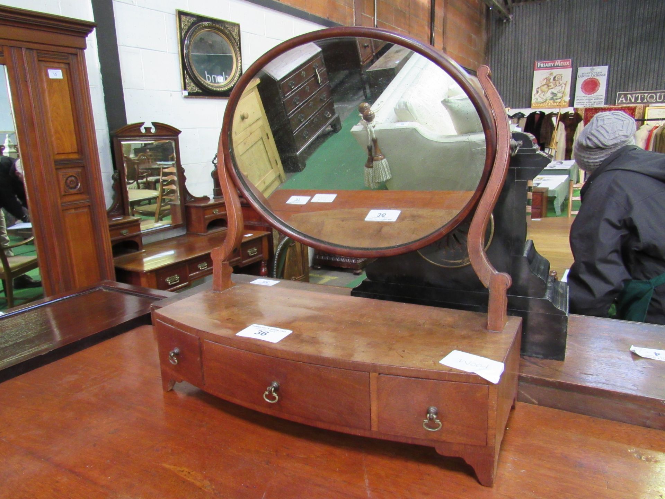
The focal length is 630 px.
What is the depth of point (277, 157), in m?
0.952
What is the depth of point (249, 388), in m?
0.774
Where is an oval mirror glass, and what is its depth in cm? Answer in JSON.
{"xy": [360, 143], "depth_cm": 89.1}
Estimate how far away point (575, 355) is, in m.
0.844
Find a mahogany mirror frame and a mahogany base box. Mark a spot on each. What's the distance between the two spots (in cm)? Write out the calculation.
Mahogany mirror frame: pixel (479, 197), depth ≈ 78.8 cm
Mahogany base box: pixel (347, 366), depth ≈ 70.6 cm
Gap across the image ≈ 25.6 cm
Depth gap = 78.8 − 70.6 = 8.2 cm
Total distance = √(gap across the image² + depth gap²) = √(25.6² + 8.2²) = 26.9 cm
